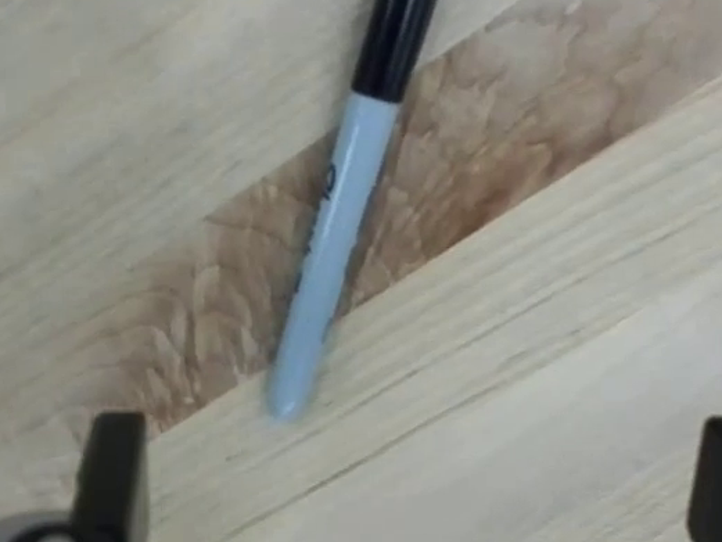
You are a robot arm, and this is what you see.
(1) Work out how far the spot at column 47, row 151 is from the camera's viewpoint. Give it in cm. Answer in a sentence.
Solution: Looking through the camera, the spot at column 47, row 151 is about 24.6 cm away.
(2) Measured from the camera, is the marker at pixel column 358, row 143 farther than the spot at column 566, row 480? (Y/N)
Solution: N.
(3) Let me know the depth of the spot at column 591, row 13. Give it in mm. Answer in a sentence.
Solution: Measured from the camera, the spot at column 591, row 13 is 255 mm away.
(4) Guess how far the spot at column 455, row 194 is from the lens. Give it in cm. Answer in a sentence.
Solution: From where the picture was taken, the spot at column 455, row 194 is about 26.3 cm away.
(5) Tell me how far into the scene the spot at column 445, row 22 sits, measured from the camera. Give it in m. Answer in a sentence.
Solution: The z-distance from the camera to the spot at column 445, row 22 is 0.251 m.
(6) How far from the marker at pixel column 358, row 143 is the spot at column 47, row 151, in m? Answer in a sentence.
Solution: Going straight from the spot at column 47, row 151 to the marker at pixel column 358, row 143 covers 0.076 m.
